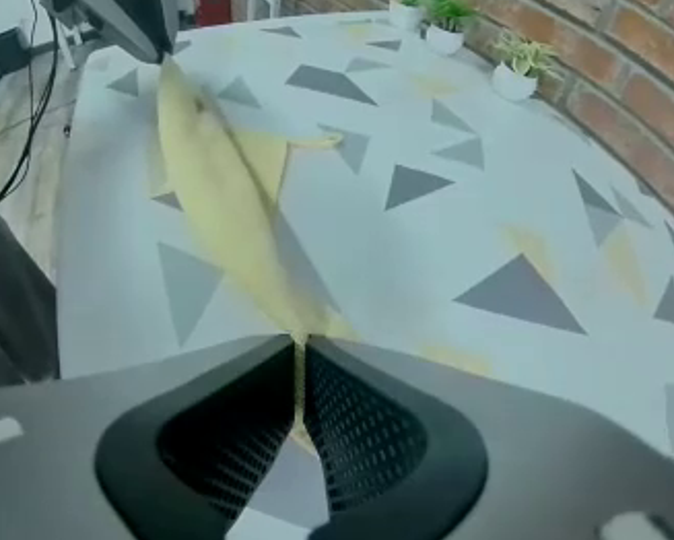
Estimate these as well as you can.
The estimated depth of the point at (x=324, y=285) from the camera is twenty-one centimetres.
The front-to-back separation from the point at (x=215, y=316) back to the point at (x=584, y=73) is twelve centimetres.
The z-distance from the camera to the point at (x=524, y=316) is twenty-one centimetres.
Out of the point at (x=190, y=295) and the point at (x=38, y=141), the one further from the camera is the point at (x=38, y=141).
The point at (x=106, y=151) has a depth from the camera of twenty-three centimetres.
